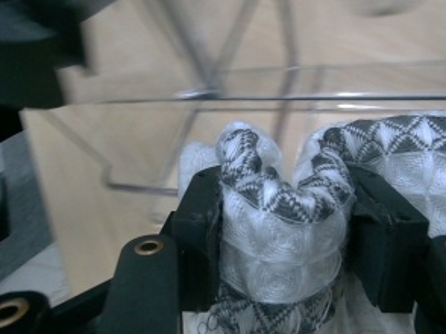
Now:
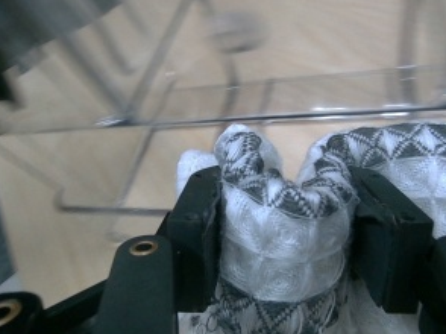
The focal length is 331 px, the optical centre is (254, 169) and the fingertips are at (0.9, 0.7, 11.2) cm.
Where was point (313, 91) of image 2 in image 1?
[365, 78]
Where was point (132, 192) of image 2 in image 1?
[175, 172]
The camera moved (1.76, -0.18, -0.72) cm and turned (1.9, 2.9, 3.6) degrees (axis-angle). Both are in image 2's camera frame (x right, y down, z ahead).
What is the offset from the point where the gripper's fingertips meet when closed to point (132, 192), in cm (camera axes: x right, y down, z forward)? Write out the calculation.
Match in image 1: (175, 172)
Lens distortion: small
With the camera's turn undone = (175, 172) rotated by (-1.9, -2.9, -3.6) degrees = (158, 189)
Parallax in x = 158 − 132 = 26 px
Pixels from centre = 158 − 254 = -96 px
Depth = (focal length × move right − pixels from centre × move ahead) ÷ parallax = (331 × 1.76 − (-96) × (-0.72)) ÷ 26 = (582.56 − 69.12) ÷ 26 = 513.44 ÷ 26 = 19.7 cm
Right of the camera = (x − centre x) × depth ÷ focal length = (132 − 254) × 19.7 ÷ 331 = -7.3 cm
Down from the camera = (y − centre y) × depth ÷ focal length = (192 − 169) × 19.7 ÷ 331 = 1.4 cm
Offset = (right, down, depth) − fingertips = (-7.3, 1.4, 19.7) − (0.9, 0.7, 11.2) = (-8.2, 0.7, 8.5) cm
Would the fingertips close on that exact spot? no
